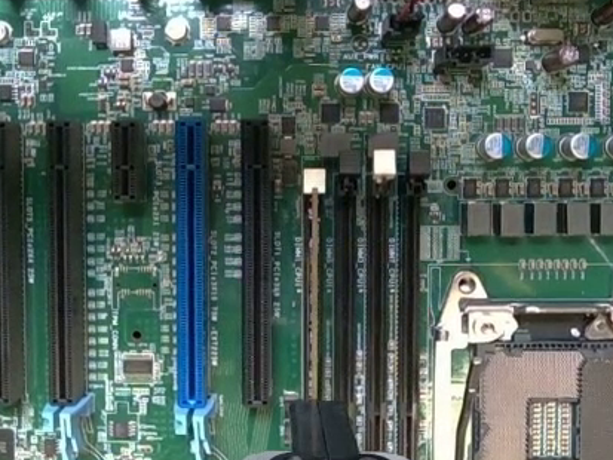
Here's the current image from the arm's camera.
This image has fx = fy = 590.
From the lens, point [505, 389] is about 19.5 cm away.
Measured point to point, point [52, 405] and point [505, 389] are 14.4 cm apart.
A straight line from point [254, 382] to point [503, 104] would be 11.9 cm long.
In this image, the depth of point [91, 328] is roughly 19.1 cm.
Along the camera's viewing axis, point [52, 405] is 18.2 cm out.
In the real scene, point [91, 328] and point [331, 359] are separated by 7.9 cm, point to point.
